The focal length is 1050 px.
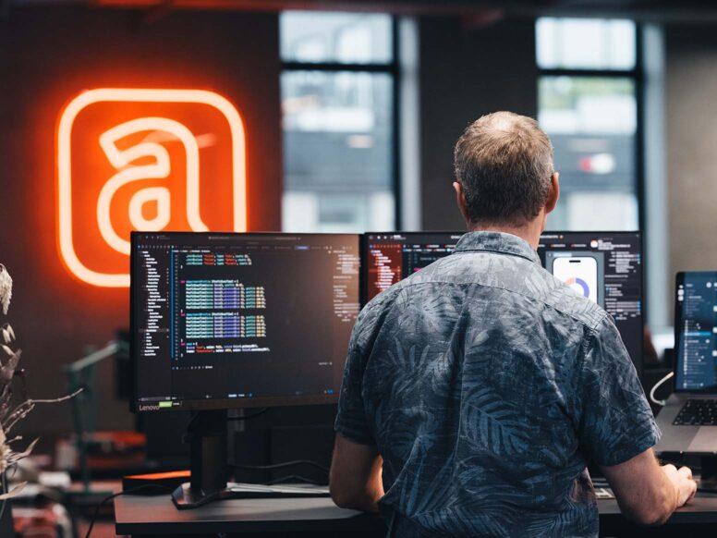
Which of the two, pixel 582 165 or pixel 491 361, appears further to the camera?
pixel 582 165

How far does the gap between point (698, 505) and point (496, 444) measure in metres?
0.80

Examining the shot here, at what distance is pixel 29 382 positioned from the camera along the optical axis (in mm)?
6711

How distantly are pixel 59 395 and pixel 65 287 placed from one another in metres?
0.71

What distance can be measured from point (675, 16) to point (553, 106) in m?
1.10

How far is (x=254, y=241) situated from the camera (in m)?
2.43

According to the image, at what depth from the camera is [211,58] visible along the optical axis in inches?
275

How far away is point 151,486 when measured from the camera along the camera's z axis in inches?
95.4

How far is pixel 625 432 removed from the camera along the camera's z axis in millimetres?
1701

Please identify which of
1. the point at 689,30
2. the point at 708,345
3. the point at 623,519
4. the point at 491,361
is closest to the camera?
the point at 491,361

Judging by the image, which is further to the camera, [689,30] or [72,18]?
[689,30]

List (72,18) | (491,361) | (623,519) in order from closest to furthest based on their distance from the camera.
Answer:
1. (491,361)
2. (623,519)
3. (72,18)

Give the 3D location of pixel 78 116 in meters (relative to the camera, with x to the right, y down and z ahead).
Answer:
(-1.78, -0.97, 6.66)

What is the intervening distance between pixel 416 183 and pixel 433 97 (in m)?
0.61

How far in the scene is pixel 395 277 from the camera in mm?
2543

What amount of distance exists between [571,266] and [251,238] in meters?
0.81

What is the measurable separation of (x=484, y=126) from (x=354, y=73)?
596cm

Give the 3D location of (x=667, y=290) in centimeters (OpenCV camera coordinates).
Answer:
(228, 16, 778)

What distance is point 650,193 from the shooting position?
26.4 ft

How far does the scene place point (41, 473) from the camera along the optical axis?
5.12m

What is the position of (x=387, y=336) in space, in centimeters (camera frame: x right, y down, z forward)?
(5, 11, 176)

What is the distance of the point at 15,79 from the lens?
6672 mm

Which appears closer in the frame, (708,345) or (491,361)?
(491,361)
